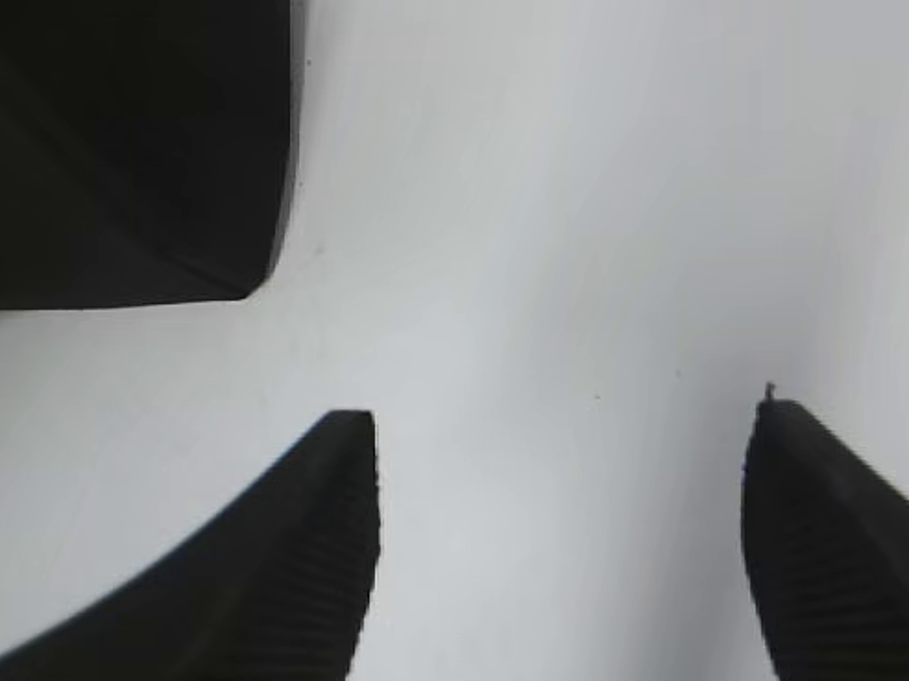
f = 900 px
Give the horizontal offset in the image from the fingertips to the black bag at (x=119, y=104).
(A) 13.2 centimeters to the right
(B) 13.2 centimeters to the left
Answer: B
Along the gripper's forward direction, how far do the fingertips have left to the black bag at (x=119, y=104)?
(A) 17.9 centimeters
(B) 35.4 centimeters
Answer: A
